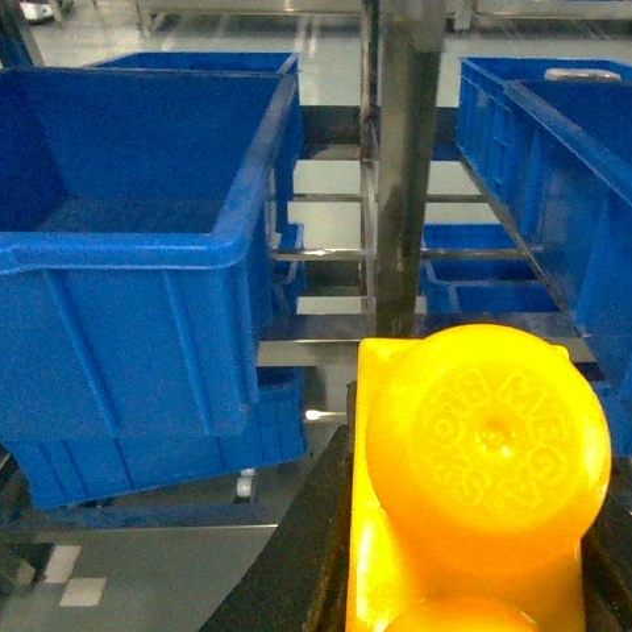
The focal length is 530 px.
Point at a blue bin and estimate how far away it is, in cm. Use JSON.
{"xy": [116, 310], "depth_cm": 31.4}
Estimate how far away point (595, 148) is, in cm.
45.2
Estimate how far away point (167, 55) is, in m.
1.021
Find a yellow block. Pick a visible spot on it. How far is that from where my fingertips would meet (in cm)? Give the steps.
Where the fingertips would meet: at (433, 447), depth ~ 10.0 cm
Yellow block: at (483, 441), depth ~ 6.5 cm
Ahead = object depth - fingertip depth = 6.5 - 10.0 = -3.5 cm
Right of the fingertips ~ 0.3 cm
Down from the fingertips ~ -0.9 cm
Straight-line distance = sqrt(ahead**2 + right**2 + down**2) = sqrt((-3.5)**2 + 0.3**2 + (-0.9)**2) = 3.6 cm
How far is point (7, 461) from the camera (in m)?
0.901
